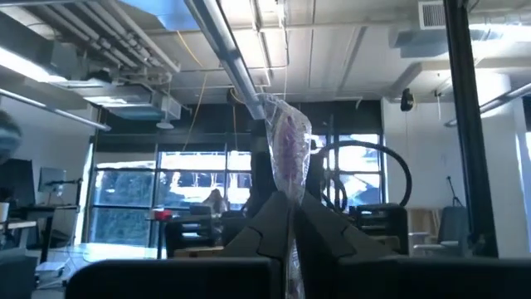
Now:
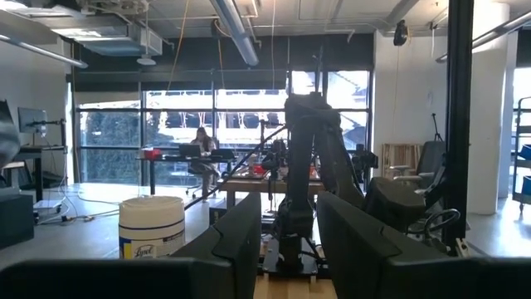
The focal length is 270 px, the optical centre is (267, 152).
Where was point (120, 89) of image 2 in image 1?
[138, 150]
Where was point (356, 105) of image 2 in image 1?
[368, 168]
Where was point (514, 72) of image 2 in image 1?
[526, 136]
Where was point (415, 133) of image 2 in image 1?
[431, 196]
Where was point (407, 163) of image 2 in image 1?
[427, 229]
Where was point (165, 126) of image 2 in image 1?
[177, 185]
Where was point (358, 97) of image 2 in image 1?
[369, 159]
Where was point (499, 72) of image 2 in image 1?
[510, 136]
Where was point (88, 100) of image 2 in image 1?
[106, 160]
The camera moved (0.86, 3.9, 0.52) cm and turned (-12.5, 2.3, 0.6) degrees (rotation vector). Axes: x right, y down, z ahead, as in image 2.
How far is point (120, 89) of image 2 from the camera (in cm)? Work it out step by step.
Same point in image 1: (138, 150)
Lens distortion: small
Without the rotation = (138, 150) rotated by (12.5, -2.3, -0.6) degrees = (121, 91)
Shift in y = 91 - 89 = 2 px, too small to triangulate
Estimated depth ≈ 489.0 cm
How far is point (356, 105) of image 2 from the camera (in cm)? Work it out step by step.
Same point in image 1: (368, 168)
Lens distortion: small
Without the rotation = (368, 168) rotated by (12.5, -2.3, -0.6) degrees = (357, 108)
Shift in y = 108 - 105 = 3 px, too small to triangulate
Estimated depth ≈ 469.2 cm
